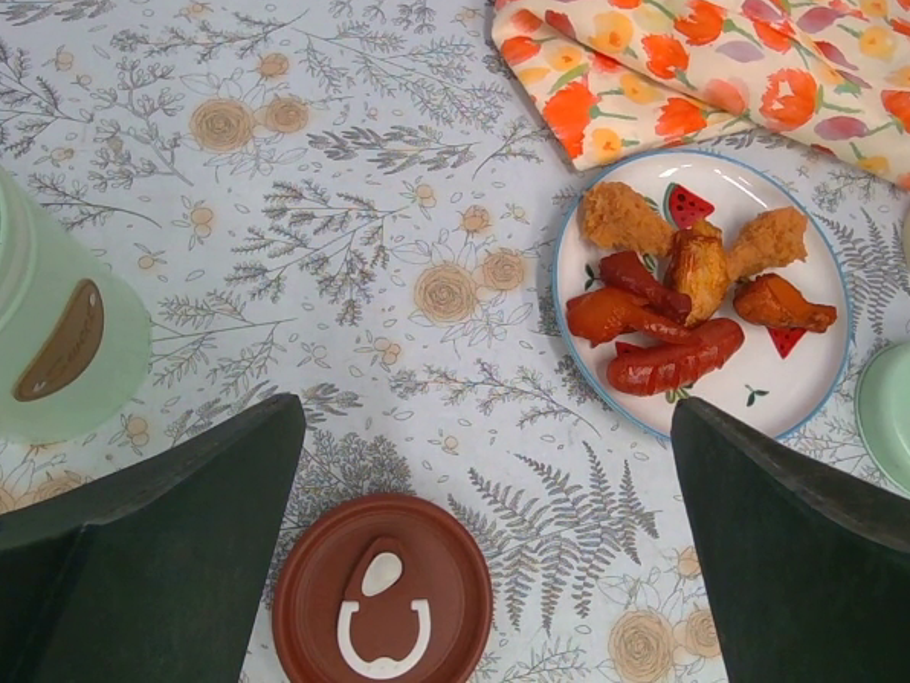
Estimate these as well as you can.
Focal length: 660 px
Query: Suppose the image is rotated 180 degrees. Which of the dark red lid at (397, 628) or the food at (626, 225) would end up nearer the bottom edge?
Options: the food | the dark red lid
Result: the food
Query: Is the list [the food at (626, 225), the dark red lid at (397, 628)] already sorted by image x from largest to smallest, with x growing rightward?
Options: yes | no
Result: yes
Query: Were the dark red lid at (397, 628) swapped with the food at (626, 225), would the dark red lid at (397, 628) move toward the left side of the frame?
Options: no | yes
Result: no
